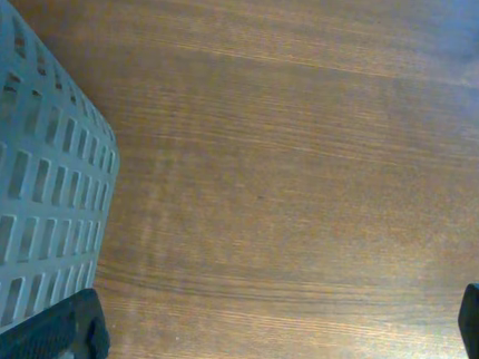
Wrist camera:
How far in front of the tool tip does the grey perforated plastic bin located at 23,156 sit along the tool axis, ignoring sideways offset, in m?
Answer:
0.125m.
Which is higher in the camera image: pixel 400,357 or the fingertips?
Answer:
The fingertips.
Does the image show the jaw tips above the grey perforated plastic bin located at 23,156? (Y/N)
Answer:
N.
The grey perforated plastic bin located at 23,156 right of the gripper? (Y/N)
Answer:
N.
